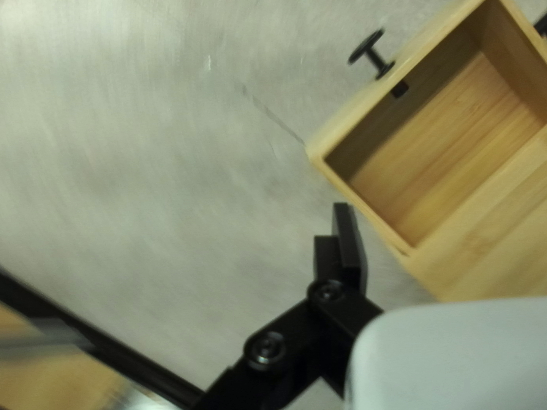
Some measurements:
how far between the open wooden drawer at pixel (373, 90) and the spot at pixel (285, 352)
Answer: approximately 20.6 centimeters
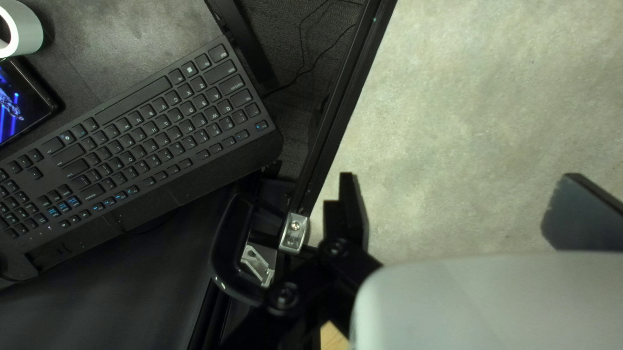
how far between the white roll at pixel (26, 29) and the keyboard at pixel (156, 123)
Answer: approximately 16.5 centimeters
